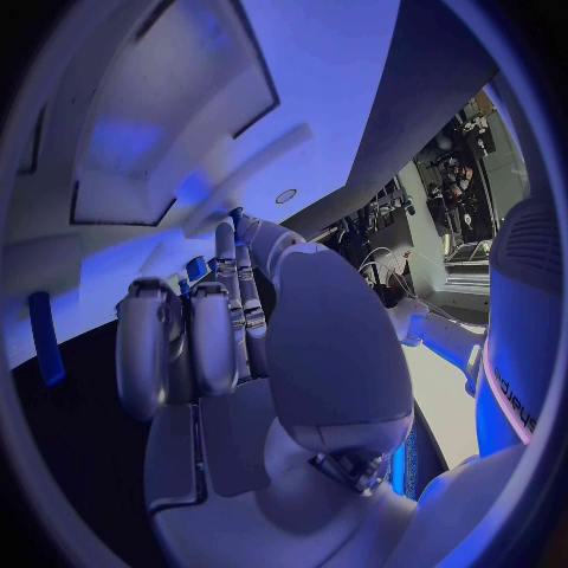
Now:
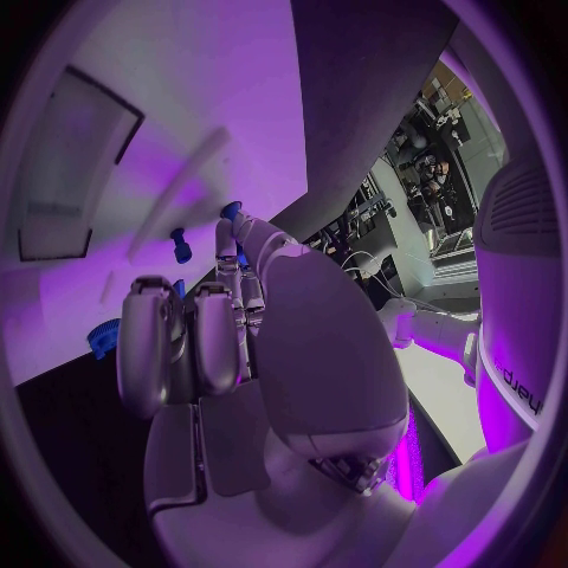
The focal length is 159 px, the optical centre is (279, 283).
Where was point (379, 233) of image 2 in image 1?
[396, 229]
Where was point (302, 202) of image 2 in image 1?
[336, 194]
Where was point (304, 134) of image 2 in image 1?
[360, 137]
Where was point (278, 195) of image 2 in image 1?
[322, 186]
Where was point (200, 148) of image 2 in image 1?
[281, 135]
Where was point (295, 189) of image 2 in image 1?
[336, 182]
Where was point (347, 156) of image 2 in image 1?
[385, 158]
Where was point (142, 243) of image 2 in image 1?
[200, 217]
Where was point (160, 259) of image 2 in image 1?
[209, 234]
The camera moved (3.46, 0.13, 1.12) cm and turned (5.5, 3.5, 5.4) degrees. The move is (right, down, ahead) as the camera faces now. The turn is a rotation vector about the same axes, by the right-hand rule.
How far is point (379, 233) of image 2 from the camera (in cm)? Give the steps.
In image 1: (396, 229)
Lens distortion: too large to triangulate
Depth ~ 128.3 cm
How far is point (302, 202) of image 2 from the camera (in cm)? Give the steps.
In image 1: (336, 194)
Lens distortion: too large to triangulate
Depth ~ 25.8 cm
